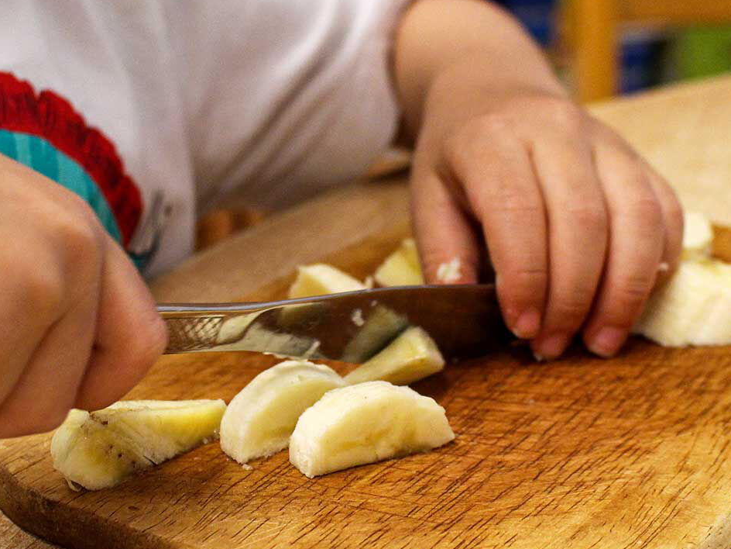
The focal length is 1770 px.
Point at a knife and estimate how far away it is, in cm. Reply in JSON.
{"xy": [343, 322], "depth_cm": 48.9}
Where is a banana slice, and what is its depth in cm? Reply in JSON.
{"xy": [130, 437], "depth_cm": 44.6}
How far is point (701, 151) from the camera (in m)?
0.700
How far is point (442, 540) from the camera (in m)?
0.417
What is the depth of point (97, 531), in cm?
42.6
